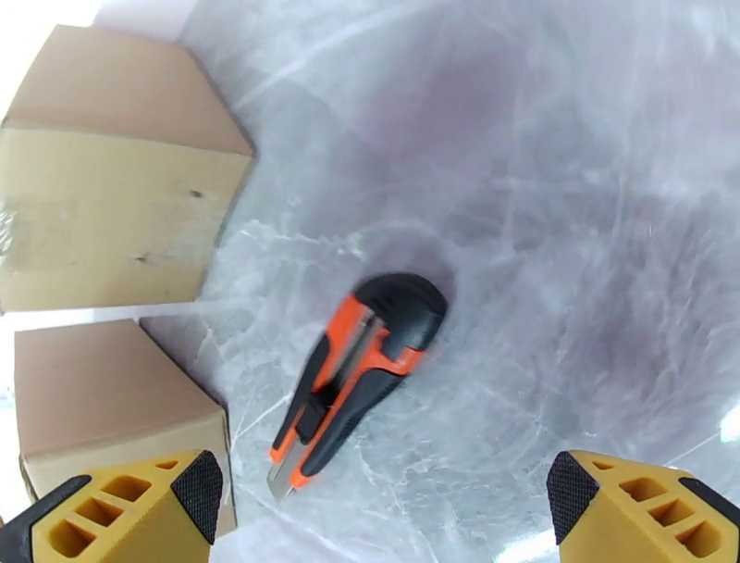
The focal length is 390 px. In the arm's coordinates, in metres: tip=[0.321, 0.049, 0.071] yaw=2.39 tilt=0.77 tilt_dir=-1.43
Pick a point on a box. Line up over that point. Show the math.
Box: at (127, 159)
Where the gripper would land: (486, 410)
Gap right in the image ≈ -0.148 m
Gap up in the image ≈ 0.111 m
Image right, in the arm's axes = (cos(yaw), sin(yaw)) = (cos(2.39), sin(2.39)) = (-0.731, 0.683)
Image up, in the arm's axes = (-sin(yaw), cos(yaw)) = (-0.683, -0.731)
Move = gap right × image right + gap up × image up = -0.148 × (-0.731, 0.683) + 0.111 × (-0.683, -0.731) = (0.032, -0.182) m
Target = tip + move = (0.321, 0.049) + (0.032, -0.182) = (0.353, -0.133) m
Distance to move = √(0.032² + (-0.182)²) = 0.185 m
Lined up already (within 0.02 m)? 0.185 ≥ 0.02, so no
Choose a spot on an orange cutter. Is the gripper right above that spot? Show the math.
Orange cutter: at (378, 335)
Where the gripper would land: (486, 410)
Gap right in the image ≈ -0.037 m
Gap up in the image ≈ 0.028 m
Image right, in the arm's axes = (cos(yaw), sin(yaw)) = (cos(2.39), sin(2.39)) = (-0.731, 0.683)
Image up, in the arm's axes = (-sin(yaw), cos(yaw)) = (-0.683, -0.731)
Move = gap right × image right + gap up × image up = -0.037 × (-0.731, 0.683) + 0.028 × (-0.683, -0.731) = (0.008, -0.046) m
Target = tip + move = (0.321, 0.049) + (0.008, -0.046) = (0.329, 0.003) m
Distance to move = √(0.008² + (-0.046)²) = 0.047 m
Lined up (within 0.02 m)? 0.047 ≥ 0.02, so no
